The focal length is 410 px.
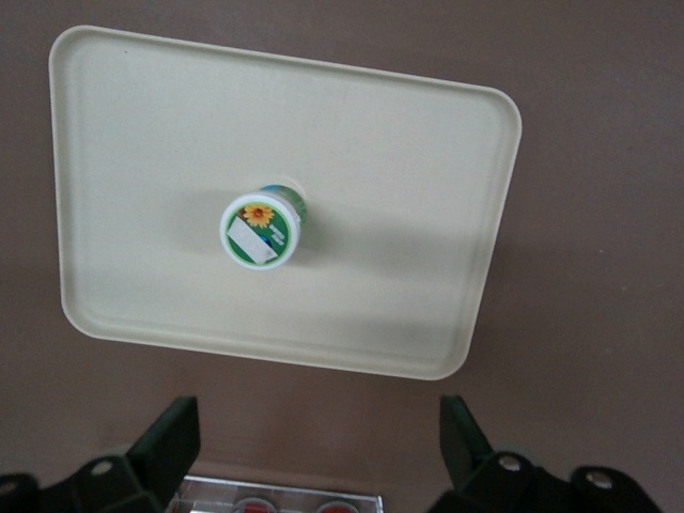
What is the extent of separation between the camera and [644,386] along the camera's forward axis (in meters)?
0.42

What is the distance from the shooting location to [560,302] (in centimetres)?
39.2

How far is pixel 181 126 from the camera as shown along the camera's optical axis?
0.34 m

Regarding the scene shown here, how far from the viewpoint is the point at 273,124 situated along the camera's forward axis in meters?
0.34

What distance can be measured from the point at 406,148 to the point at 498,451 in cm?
28.8

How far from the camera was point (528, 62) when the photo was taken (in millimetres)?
334

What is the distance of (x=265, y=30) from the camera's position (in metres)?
0.33

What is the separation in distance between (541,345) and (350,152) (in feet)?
0.87

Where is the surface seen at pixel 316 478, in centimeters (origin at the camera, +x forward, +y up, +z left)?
(44.6, -24.1, 3.3)

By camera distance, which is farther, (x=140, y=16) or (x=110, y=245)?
(x=110, y=245)

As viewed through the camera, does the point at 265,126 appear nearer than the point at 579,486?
No

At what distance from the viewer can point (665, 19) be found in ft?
1.07

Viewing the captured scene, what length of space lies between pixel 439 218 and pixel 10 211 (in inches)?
15.08

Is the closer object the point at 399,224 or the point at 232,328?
the point at 399,224

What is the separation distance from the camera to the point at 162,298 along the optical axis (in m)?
0.39

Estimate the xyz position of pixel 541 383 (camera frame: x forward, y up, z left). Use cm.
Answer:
(41.6, -12.8, -19.7)

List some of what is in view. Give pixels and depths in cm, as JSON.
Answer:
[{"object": "gum", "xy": [261, 230], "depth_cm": 28.3}, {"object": "tray", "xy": [406, 161], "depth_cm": 35.3}]

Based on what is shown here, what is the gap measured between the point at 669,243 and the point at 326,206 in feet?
1.04
